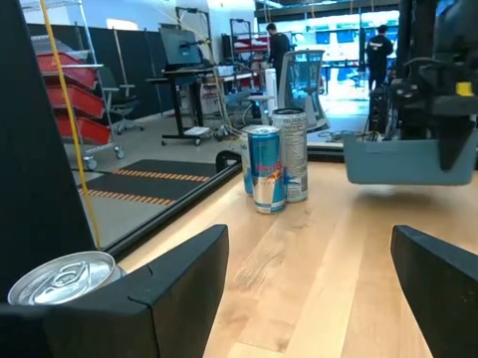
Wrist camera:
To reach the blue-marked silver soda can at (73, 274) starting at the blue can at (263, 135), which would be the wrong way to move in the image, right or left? Right.
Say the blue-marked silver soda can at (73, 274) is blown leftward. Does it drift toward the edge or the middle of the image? The edge.
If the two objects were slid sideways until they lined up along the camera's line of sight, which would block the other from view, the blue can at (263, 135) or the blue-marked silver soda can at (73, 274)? The blue-marked silver soda can.
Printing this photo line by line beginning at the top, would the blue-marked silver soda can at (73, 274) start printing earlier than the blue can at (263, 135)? No.
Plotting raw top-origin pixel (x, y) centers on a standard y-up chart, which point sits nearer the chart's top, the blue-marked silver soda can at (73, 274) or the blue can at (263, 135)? The blue-marked silver soda can.
